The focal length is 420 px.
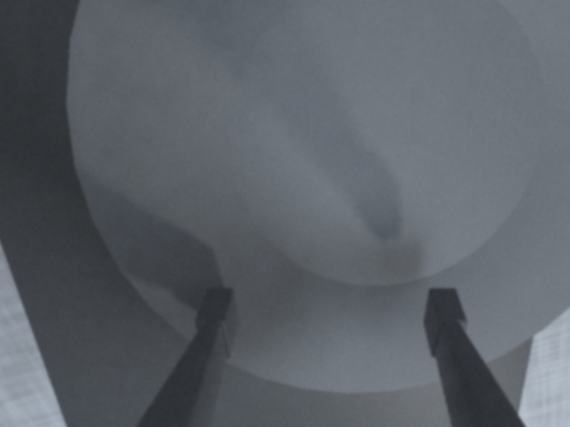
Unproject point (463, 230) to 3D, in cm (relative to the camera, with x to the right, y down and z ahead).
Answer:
(6.9, 0.7, 15.6)

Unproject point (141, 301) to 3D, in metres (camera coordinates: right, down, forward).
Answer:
(-0.052, 0.033, 0.166)

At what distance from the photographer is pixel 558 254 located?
152mm

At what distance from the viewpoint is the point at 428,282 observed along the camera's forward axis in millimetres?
163

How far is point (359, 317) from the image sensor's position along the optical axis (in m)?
0.163

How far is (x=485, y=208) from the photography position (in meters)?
0.153

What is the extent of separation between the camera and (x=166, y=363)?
6.97 inches

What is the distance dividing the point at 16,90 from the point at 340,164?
100 mm

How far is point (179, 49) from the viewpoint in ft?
0.406

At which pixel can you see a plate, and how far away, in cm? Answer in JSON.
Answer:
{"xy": [374, 112], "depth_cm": 13.8}

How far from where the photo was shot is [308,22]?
0.128m

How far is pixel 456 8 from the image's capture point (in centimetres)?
12.7
